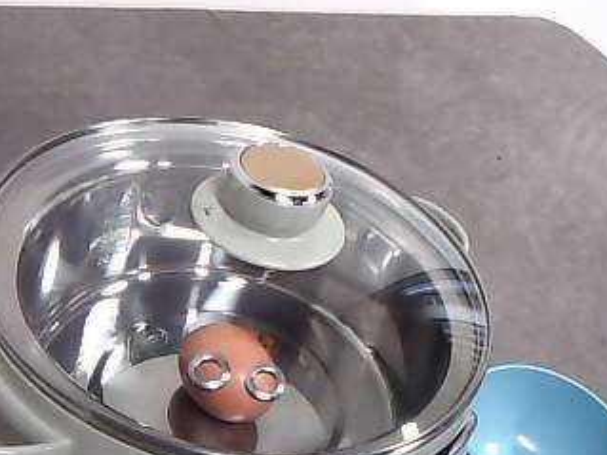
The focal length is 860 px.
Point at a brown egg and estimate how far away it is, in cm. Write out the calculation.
Pixel: (231, 374)
Opposite edges: (202, 328), (254, 417)
Span in the image = sqrt((254 - 202)**2 + (417 - 328)**2) = 103 px
Physical span ~ 5.1 cm
Distance = focal length * physical span / span in the image = 860 * 5.1 / 103 = 42.6 cm
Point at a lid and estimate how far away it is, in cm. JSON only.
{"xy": [141, 231], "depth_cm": 45.4}
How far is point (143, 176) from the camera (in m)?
0.445
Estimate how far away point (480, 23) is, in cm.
110.7
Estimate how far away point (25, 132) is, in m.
0.643
